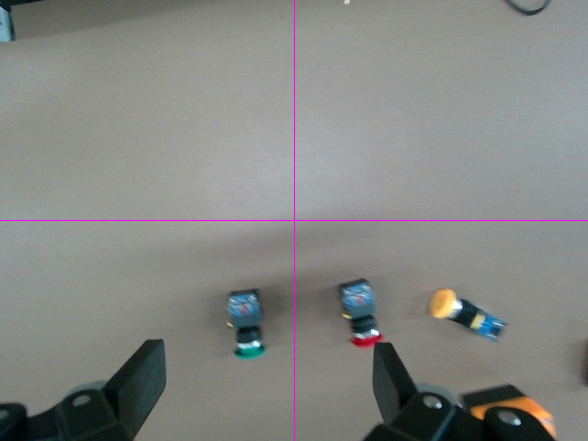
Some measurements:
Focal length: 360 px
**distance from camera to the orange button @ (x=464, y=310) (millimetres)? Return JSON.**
{"value_mm": 424}

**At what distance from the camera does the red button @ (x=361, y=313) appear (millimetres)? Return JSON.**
{"value_mm": 424}

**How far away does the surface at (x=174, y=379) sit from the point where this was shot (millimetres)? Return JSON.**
{"value_mm": 452}

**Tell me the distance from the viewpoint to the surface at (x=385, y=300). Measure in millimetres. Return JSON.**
{"value_mm": 452}

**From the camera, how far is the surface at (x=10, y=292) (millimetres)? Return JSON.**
{"value_mm": 437}

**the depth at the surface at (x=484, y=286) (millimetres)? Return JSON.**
{"value_mm": 454}

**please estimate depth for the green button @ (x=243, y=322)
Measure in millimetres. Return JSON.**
{"value_mm": 422}

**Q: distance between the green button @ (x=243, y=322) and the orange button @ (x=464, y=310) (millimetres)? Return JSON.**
{"value_mm": 264}

